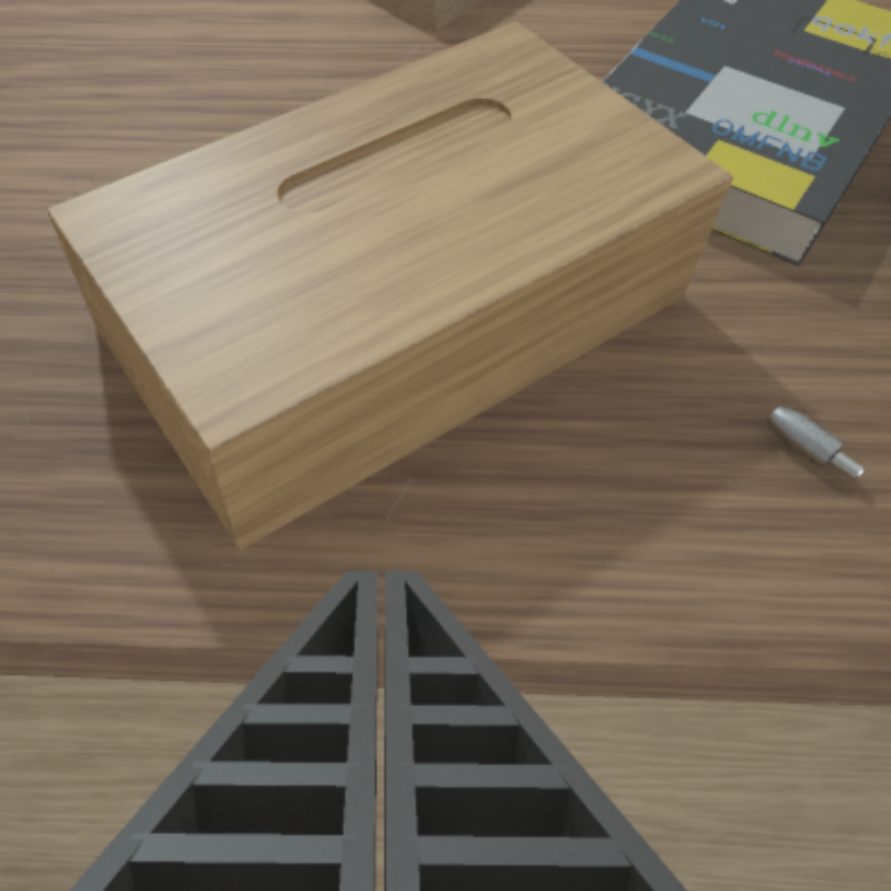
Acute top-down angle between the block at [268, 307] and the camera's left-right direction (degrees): 36
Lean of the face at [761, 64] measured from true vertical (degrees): 90
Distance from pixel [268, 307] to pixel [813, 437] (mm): 197
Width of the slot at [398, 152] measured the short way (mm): 22
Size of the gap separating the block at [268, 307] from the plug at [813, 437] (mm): 64
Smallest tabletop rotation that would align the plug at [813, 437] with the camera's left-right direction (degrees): 46
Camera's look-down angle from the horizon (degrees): 56
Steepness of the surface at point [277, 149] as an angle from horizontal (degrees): 0
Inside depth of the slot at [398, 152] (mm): 3
